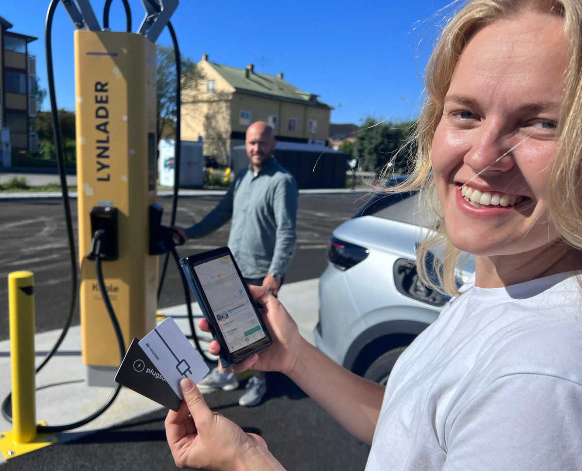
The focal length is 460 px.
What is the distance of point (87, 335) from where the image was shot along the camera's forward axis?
11.0 feet

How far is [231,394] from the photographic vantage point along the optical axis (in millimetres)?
3549

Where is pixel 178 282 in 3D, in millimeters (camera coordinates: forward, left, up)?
(6527, 1585, -661)

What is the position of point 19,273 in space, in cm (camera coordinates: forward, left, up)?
(271, 158, -22)

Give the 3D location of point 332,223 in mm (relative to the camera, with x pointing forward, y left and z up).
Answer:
(14078, -1257, 368)

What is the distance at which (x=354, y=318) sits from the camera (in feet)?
8.82

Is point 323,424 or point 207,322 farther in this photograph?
point 323,424

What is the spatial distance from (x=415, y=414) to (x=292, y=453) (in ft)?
7.21

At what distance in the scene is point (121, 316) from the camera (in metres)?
3.29

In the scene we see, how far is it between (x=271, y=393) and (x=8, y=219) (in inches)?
421

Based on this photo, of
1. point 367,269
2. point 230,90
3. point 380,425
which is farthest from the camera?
point 230,90

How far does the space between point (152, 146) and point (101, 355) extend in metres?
1.55

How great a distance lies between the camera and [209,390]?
11.8ft

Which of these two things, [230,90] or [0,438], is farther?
[230,90]

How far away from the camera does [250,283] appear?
3654 millimetres

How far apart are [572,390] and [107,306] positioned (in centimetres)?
286

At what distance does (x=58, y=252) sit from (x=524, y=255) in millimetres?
8434

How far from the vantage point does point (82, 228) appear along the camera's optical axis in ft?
10.5

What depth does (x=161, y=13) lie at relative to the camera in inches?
118

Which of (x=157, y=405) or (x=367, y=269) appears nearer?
(x=367, y=269)

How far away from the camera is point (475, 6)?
3.34ft

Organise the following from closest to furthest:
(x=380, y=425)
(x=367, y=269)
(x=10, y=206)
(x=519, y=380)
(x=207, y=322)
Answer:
(x=519, y=380), (x=380, y=425), (x=207, y=322), (x=367, y=269), (x=10, y=206)

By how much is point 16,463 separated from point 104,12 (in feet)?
9.10
